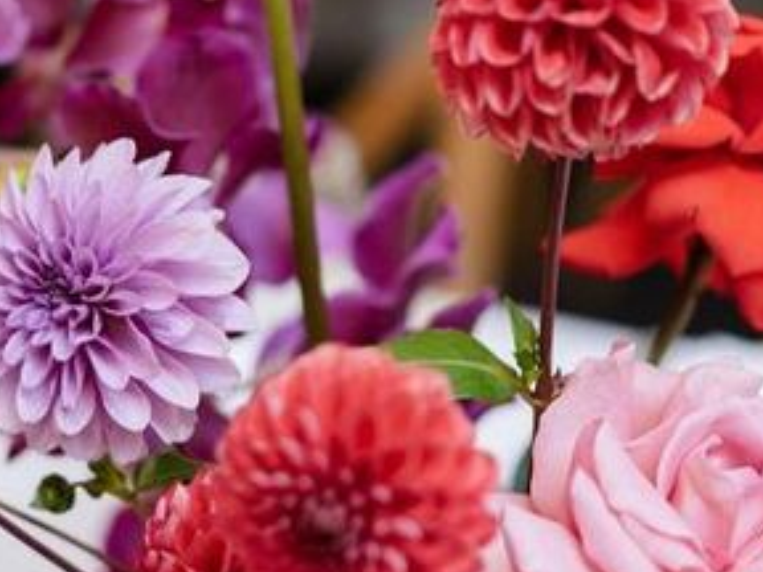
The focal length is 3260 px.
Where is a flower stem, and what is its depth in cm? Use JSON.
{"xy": [552, 284], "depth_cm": 82.7}
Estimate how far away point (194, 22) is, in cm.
92.5
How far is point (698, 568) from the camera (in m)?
0.770
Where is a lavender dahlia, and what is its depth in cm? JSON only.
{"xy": [99, 305], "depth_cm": 78.1}
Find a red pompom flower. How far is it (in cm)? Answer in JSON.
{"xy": [581, 33], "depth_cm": 75.1}
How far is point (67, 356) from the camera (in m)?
0.781
